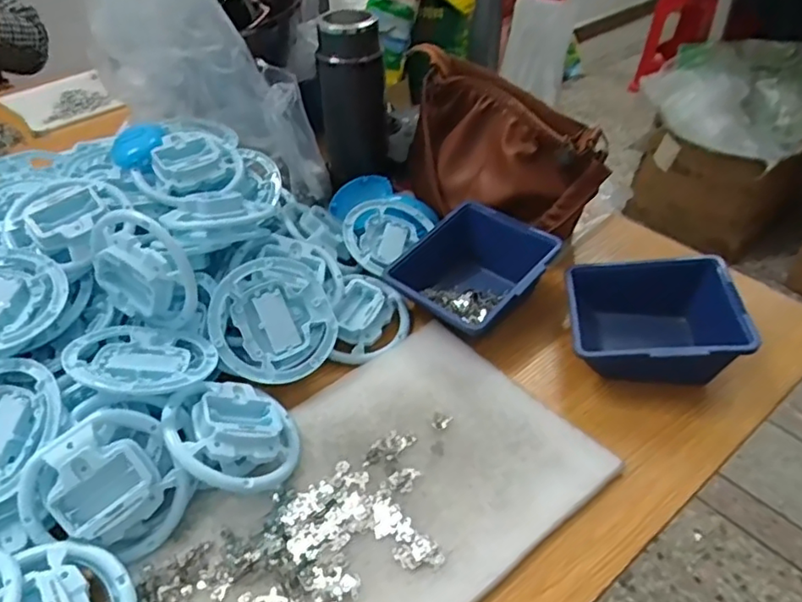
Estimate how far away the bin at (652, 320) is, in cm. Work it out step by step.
Edges: (570, 327), (756, 327)
Physical span: about 16.6 cm
Apparent span = 756 - 570 = 186 px
Focal length: about 590 px
Depth = focal length * physical span / apparent span = 590 * 16.6 / 186 = 52.7 cm
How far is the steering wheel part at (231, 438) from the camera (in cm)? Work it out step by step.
Edges: (162, 437), (299, 437)
Physical span: about 10.3 cm
Apparent span = 299 - 162 = 137 px
Depth = focal length * physical span / apparent span = 590 * 10.3 / 137 = 44.4 cm
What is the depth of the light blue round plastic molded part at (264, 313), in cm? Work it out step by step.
Edges: (207, 320), (336, 320)
Physical span: about 11.1 cm
Apparent span = 336 - 207 = 129 px
Depth = focal length * physical span / apparent span = 590 * 11.1 / 129 = 50.8 cm
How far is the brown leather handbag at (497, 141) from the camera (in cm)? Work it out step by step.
Edges: (409, 54), (605, 161)
Physical span: about 24.4 cm
Apparent span = sqrt((605 - 409)^2 + (161 - 54)^2) = 223 px
Depth = focal length * physical span / apparent span = 590 * 24.4 / 223 = 64.6 cm
